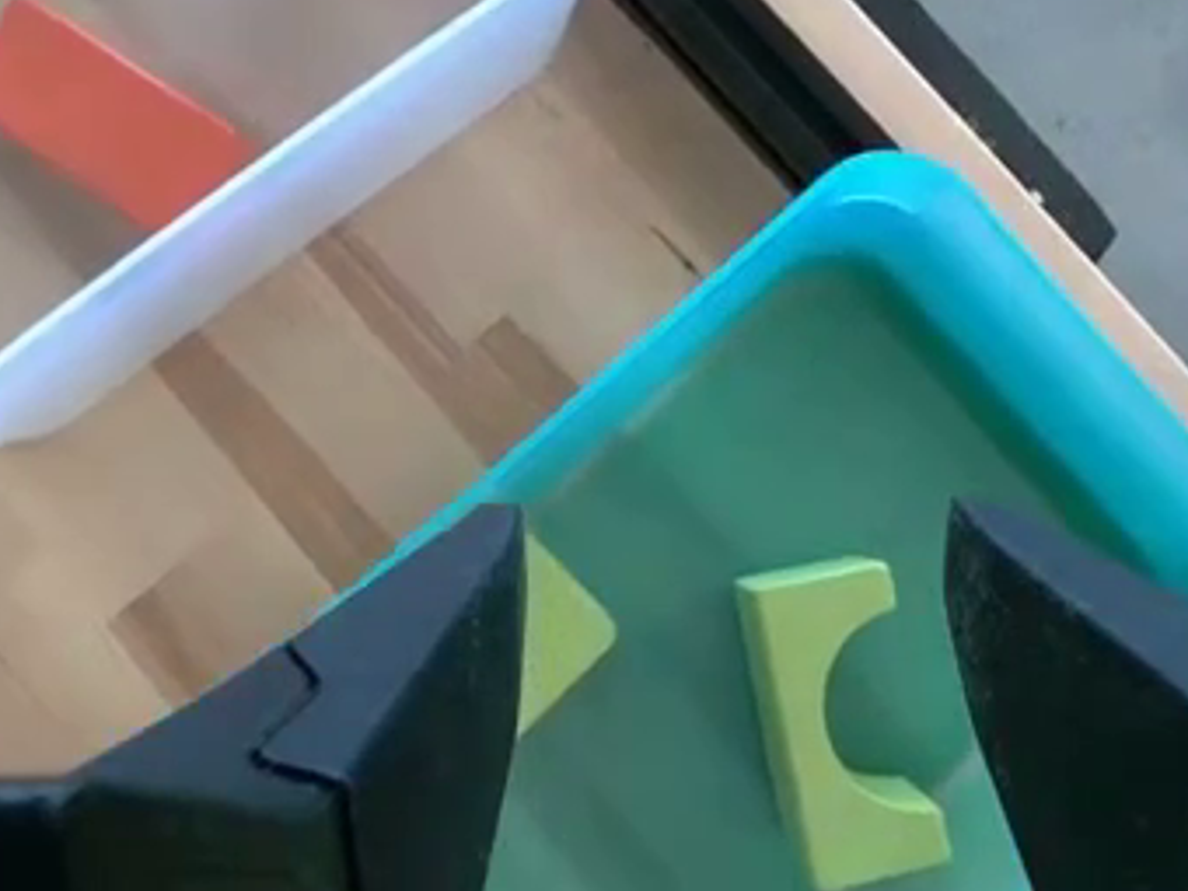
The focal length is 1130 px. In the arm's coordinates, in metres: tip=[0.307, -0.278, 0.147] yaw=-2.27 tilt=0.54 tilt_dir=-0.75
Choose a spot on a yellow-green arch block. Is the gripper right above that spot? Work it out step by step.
Yellow-green arch block: at (864, 819)
Where the gripper would land: (666, 554)
Offset right in the image ≈ 0.039 m
Offset up in the image ≈ -0.053 m
Image right, in the arm's axes = (cos(yaw), sin(yaw)) = (cos(-2.27), sin(-2.27)) = (-0.644, -0.765)
Image up, in the arm's axes = (-sin(yaw), cos(yaw)) = (0.765, -0.644)
Move = offset right * image right + offset up * image up = 0.039 * (-0.644, -0.765) + (-0.053) * (0.765, -0.644) = (-0.066, 0.004) m
Target = tip + move = (0.307, -0.278) + (-0.066, 0.004) = (0.241, -0.274) m
Length of the move = sqrt((-0.066)^2 + 0.004^2) = 0.066 m
Lined up (within 0.02 m)? 0.066 >= 0.02, so no
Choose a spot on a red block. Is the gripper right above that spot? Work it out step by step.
Red block: at (47, 85)
Where the gripper would land: (666, 554)
Offset right in the image ≈ -0.140 m
Offset up in the image ≈ 0.102 m
Image right, in the arm's axes = (cos(yaw), sin(yaw)) = (cos(-2.27), sin(-2.27)) = (-0.644, -0.765)
Image up, in the arm's axes = (-sin(yaw), cos(yaw)) = (0.765, -0.644)
Move = offset right * image right + offset up * image up = -0.140 * (-0.644, -0.765) + 0.102 * (0.765, -0.644) = (0.168, 0.041) m
Target = tip + move = (0.307, -0.278) + (0.168, 0.041) = (0.475, -0.237) m
Length of the move = sqrt(0.168^2 + 0.041^2) = 0.173 m
Lined up (within 0.02 m)? 0.173 >= 0.02, so no
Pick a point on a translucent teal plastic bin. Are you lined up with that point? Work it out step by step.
Translucent teal plastic bin: at (878, 379)
Where the gripper would land: (666, 554)
Offset right in the image ≈ 0.050 m
Offset up in the image ≈ 0.041 m
Image right, in the arm's axes = (cos(yaw), sin(yaw)) = (cos(-2.27), sin(-2.27)) = (-0.644, -0.765)
Image up, in the arm's axes = (-sin(yaw), cos(yaw)) = (0.765, -0.644)
Move = offset right * image right + offset up * image up = 0.050 * (-0.644, -0.765) + 0.041 * (0.765, -0.644) = (-0.001, -0.065) m
Target = tip + move = (0.307, -0.278) + (-0.001, -0.065) = (0.306, -0.343) m
Length of the move = sqrt((-0.001)^2 + (-0.065)^2) = 0.065 m
Lined up (within 0.02 m)? 0.065 >= 0.02, so no
